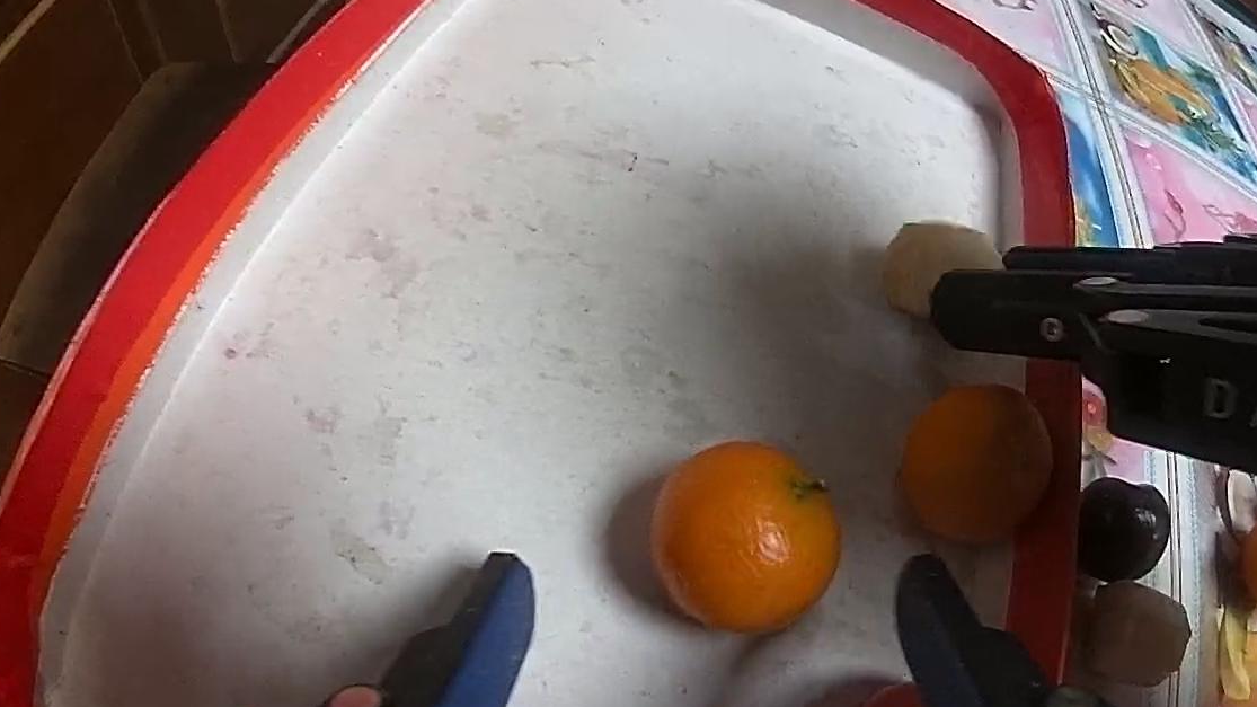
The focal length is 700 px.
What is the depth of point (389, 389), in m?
0.13
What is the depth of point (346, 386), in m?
0.13
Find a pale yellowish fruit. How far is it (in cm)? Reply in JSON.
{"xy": [921, 276], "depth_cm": 16.7}
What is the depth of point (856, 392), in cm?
16.3
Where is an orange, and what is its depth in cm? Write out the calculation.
Position in the image: (746, 536)
Edges: (746, 441), (746, 635)
Size in the image = 635 − 441 = 194 px
True size ≈ 3.3 cm
Depth = focal length × true size ÷ size in the image = 700 × 3.3 ÷ 194 = 11.9 cm
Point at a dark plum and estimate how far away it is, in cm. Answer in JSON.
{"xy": [1124, 530], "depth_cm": 14.8}
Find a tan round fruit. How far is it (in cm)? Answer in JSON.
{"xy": [1141, 632], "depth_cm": 13.4}
